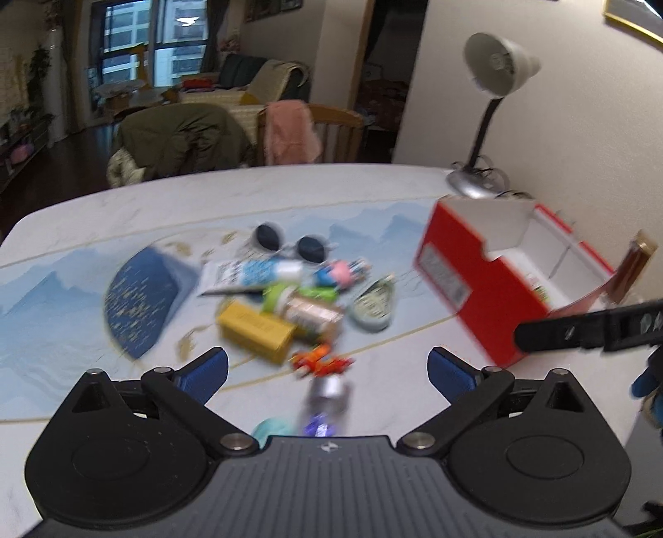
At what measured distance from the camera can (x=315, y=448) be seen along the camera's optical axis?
5.8 cm

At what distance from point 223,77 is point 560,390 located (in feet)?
14.269

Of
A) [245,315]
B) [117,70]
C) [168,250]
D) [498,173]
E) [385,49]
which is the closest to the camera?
[245,315]

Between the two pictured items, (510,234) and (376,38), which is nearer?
(510,234)

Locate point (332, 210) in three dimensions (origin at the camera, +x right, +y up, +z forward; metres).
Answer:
(0.008, 0.113, 0.533)

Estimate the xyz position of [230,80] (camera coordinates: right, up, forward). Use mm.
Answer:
(-1161, 2313, 3009)

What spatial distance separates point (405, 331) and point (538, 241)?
36.8 centimetres

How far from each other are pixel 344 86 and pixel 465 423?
7.771 ft

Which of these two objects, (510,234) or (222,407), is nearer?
(222,407)

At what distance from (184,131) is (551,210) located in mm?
1326

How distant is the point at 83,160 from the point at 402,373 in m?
3.635

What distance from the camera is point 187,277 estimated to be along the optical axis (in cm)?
36.4

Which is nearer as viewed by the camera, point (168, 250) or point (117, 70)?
point (168, 250)

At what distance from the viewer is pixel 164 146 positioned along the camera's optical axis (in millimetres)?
1033

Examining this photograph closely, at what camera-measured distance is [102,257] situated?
1.191 ft

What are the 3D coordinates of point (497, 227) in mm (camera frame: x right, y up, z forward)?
(292, 83, 476)

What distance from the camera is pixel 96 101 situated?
3189 millimetres

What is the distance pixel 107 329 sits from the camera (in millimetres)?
283

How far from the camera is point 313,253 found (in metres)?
0.405

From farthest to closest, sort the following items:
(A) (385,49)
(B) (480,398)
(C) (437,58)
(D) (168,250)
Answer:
(A) (385,49) → (C) (437,58) → (D) (168,250) → (B) (480,398)

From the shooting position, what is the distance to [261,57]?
8.694 feet

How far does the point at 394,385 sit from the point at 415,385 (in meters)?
0.023

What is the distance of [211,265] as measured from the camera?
0.374m
